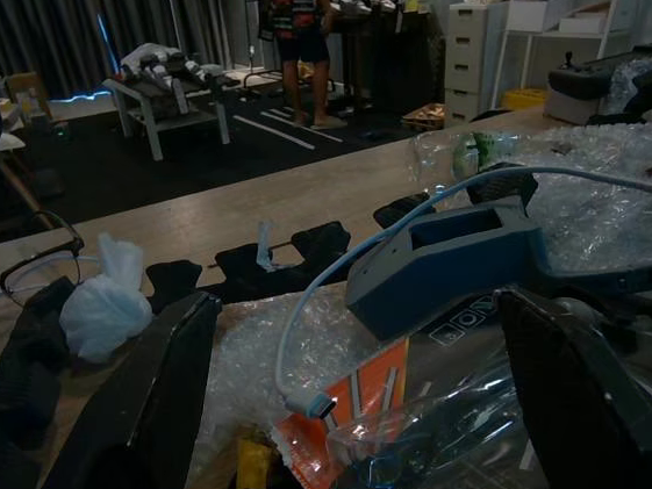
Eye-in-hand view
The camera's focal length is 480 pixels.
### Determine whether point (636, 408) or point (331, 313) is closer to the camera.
point (636, 408)

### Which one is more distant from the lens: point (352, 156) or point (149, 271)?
point (352, 156)

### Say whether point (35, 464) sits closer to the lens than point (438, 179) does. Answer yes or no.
yes

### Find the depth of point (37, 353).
27.5 cm

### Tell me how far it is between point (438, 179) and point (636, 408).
42.7 cm

